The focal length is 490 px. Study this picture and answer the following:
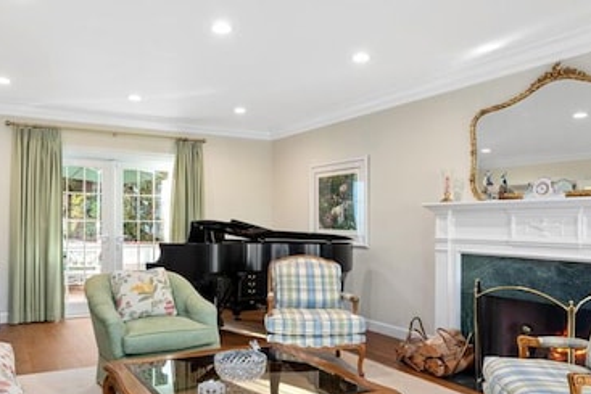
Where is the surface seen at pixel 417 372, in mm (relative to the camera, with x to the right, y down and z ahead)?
(992, 1458, 4078)

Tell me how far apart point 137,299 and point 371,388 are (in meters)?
1.90

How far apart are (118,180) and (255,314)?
2.50m

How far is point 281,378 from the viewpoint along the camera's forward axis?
2505 mm

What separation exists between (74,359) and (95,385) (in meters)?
0.81

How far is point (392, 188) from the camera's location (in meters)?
5.36

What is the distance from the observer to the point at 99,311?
312 centimetres

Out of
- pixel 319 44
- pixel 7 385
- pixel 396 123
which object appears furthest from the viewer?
pixel 396 123

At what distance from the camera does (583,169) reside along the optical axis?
3798 millimetres

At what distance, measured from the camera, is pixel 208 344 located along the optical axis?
3.29m

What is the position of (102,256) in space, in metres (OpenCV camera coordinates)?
(-2.53, 0.78, 6.08)

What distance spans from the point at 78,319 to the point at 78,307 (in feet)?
0.64

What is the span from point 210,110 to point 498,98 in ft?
10.2

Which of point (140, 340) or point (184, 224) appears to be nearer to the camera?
point (140, 340)

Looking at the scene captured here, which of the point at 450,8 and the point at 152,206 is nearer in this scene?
the point at 450,8

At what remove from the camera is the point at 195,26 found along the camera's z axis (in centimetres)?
346

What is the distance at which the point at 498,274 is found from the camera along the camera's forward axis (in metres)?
4.23

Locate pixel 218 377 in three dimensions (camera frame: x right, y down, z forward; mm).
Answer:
(-409, 945, 2462)

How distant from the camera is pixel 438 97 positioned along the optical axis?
4.90 meters

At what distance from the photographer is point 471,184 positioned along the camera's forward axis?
14.8 ft

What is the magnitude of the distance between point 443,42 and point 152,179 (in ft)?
13.4

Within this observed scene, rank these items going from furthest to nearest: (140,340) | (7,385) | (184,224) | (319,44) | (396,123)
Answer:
(184,224)
(396,123)
(319,44)
(140,340)
(7,385)

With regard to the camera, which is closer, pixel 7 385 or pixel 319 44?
pixel 7 385
